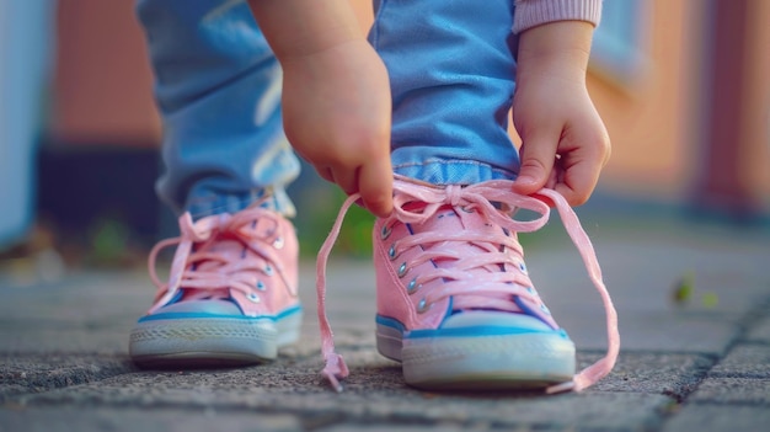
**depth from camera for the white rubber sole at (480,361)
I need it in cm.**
59.7

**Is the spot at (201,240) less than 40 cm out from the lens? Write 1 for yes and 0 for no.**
0

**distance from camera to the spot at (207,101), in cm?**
78.6

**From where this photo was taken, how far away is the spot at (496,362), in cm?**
59.7

